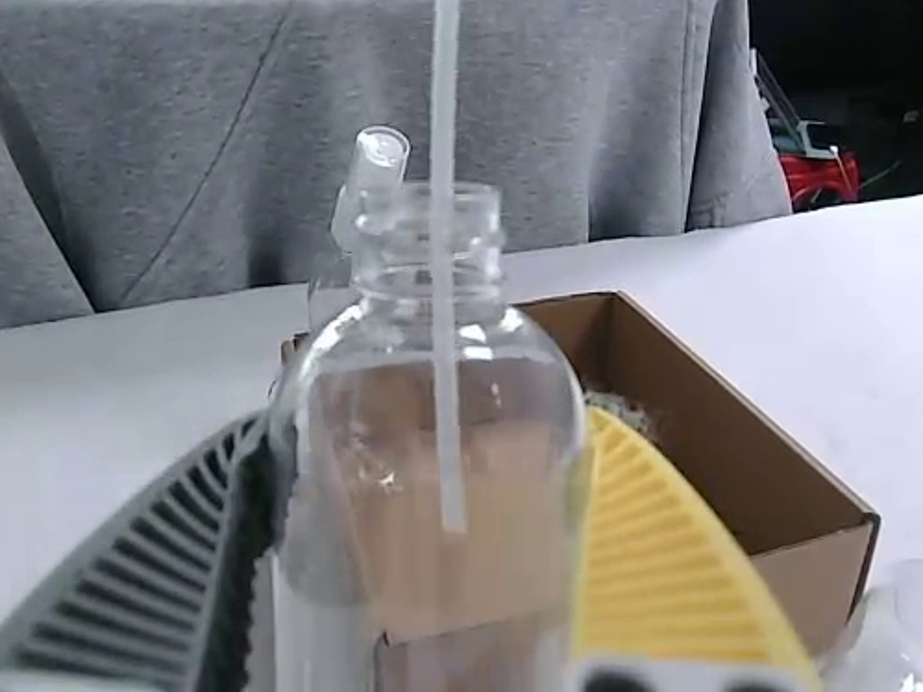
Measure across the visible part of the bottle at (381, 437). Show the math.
True span ≈ 4.1 cm
Opposite edges: (269, 437), (585, 437)
Span in the image = 585 − 269 = 316 px
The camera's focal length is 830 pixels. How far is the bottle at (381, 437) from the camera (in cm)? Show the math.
Distance = focal length × true span ÷ span in the image = 830 × 4.1 ÷ 316 = 10.8 cm
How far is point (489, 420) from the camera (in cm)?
9.9
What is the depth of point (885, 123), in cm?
189.8
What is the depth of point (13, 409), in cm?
42.1
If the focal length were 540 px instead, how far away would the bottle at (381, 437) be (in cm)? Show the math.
Distance = focal length × true span ÷ span in the image = 540 × 4.1 ÷ 316 = 7.0 cm
